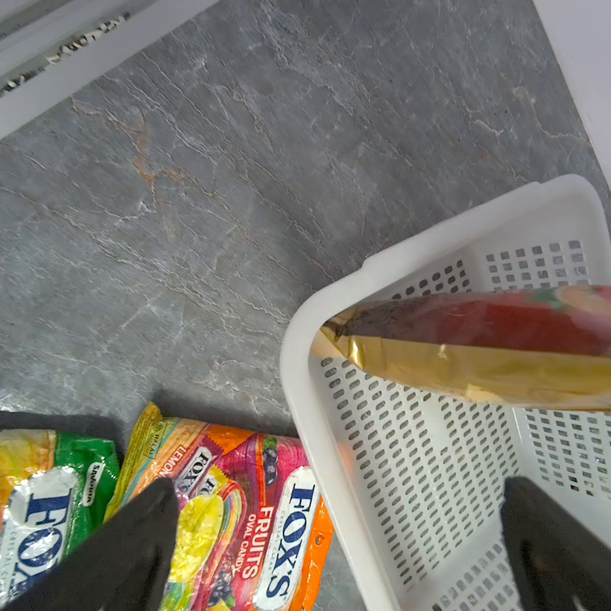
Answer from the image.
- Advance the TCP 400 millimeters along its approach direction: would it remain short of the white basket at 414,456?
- no
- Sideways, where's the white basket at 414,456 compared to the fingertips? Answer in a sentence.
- The lateral move that lines the hand up with the white basket at 414,456 is 76 millimeters to the right.
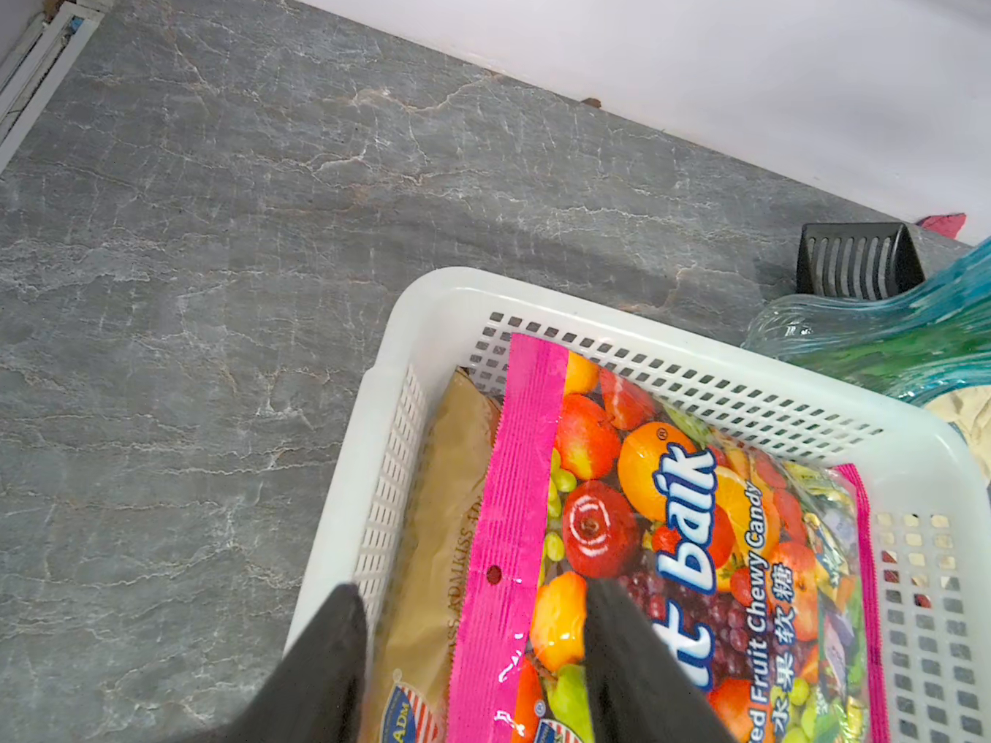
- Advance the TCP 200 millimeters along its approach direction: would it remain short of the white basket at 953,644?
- no
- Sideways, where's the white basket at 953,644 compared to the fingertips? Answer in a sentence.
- The lateral move that lines the hand up with the white basket at 953,644 is 263 millimeters to the right.
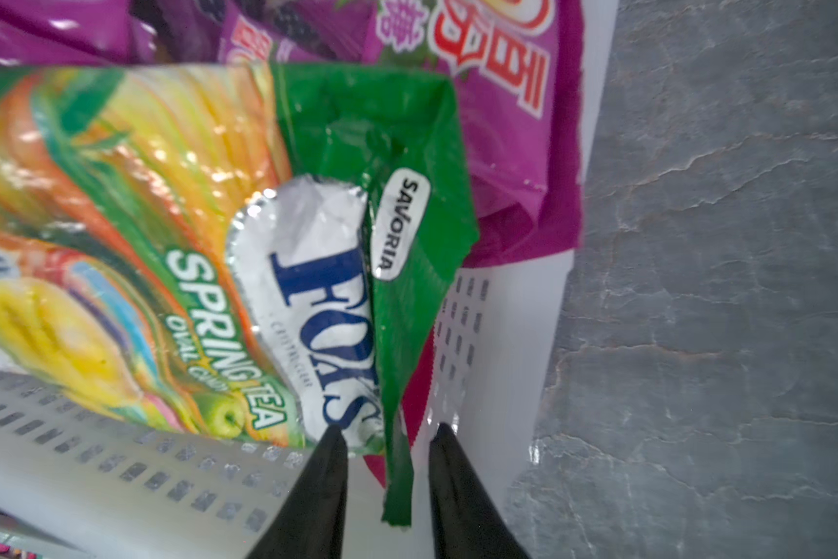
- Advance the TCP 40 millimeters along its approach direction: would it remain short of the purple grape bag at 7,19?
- no
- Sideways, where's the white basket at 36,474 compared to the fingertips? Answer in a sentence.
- The lateral move that lines the hand up with the white basket at 36,474 is 131 millimeters to the left.
